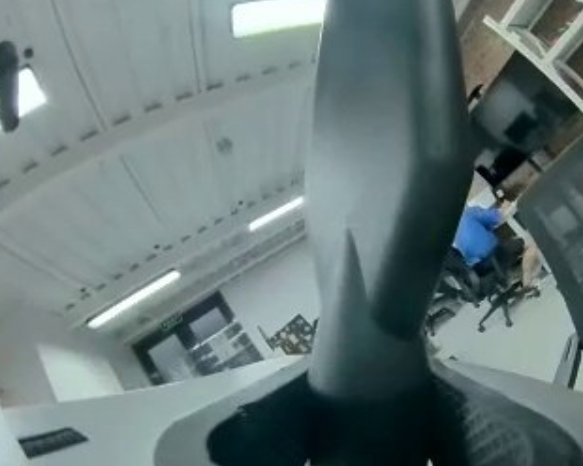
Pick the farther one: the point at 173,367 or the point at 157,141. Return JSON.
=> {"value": "point at 173,367"}
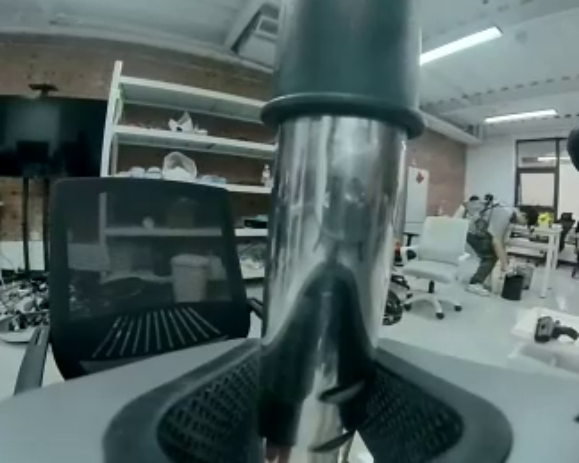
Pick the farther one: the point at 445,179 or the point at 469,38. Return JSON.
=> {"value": "point at 445,179"}
